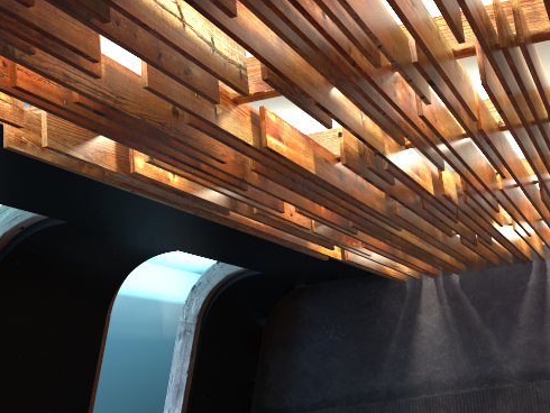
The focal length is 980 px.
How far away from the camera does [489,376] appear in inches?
396

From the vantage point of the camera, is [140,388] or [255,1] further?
[140,388]

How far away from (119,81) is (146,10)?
0.85 m

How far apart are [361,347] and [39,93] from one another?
7368 millimetres

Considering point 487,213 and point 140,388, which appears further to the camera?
point 140,388

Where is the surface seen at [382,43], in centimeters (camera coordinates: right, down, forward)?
(38, -59, 350)

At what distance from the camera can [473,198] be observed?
6377 millimetres

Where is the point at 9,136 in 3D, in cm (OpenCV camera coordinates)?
(-113, -31, 434)

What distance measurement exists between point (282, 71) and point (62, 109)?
87cm

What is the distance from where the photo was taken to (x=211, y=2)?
3.14 meters

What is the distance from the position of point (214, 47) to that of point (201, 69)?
0.21 meters

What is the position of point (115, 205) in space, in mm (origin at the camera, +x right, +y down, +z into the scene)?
(-963, -11, 6124)

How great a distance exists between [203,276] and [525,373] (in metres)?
3.38

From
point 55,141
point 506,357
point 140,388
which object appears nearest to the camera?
point 55,141

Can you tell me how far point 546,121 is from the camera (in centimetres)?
511

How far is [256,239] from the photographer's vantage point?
7725 millimetres

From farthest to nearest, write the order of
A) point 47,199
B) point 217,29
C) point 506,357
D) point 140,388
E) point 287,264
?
point 140,388
point 506,357
point 287,264
point 47,199
point 217,29

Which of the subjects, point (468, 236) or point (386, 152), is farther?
point (468, 236)

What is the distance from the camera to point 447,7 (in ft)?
10.7

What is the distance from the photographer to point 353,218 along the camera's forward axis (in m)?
6.69

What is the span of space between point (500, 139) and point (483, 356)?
517cm

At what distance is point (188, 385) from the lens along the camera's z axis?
31.2ft

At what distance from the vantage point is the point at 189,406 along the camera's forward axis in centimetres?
952
